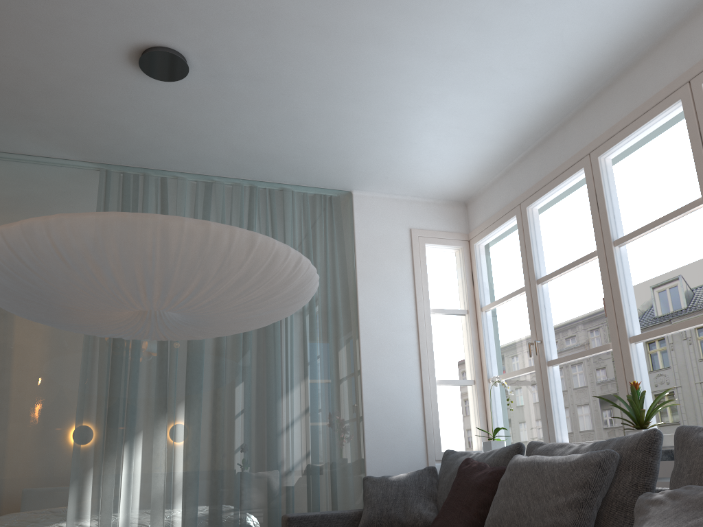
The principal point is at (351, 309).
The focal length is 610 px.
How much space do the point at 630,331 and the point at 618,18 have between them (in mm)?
17840

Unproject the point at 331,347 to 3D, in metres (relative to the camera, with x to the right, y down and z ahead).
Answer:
(-0.14, 0.26, 4.13)

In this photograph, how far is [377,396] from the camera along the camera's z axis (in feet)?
13.6

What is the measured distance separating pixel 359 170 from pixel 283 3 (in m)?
1.61

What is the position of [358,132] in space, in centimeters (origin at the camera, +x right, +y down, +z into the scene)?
(4, -109, 373)

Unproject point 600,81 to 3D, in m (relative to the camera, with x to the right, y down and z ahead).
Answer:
(1.37, -1.25, 3.33)

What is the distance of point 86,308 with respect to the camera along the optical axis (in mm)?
2413

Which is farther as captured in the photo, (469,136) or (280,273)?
(469,136)

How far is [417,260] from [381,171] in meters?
0.72

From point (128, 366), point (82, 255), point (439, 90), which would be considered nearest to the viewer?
point (82, 255)

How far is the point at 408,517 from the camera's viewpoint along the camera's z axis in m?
3.33

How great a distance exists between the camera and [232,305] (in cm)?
249

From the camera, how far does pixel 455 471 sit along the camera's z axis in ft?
11.2

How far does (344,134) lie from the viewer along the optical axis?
12.3ft

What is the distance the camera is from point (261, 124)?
3602 millimetres

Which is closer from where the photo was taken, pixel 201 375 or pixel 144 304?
pixel 144 304

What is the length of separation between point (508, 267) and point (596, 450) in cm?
2881

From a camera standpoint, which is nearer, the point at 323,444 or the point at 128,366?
the point at 128,366

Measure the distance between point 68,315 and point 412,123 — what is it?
88.1 inches

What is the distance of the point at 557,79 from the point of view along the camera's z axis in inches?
130

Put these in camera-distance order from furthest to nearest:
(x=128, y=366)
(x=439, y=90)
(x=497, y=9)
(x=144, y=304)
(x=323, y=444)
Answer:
(x=323, y=444)
(x=128, y=366)
(x=439, y=90)
(x=497, y=9)
(x=144, y=304)

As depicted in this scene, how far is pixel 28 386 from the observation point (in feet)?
11.4

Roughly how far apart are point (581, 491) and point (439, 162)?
2534mm
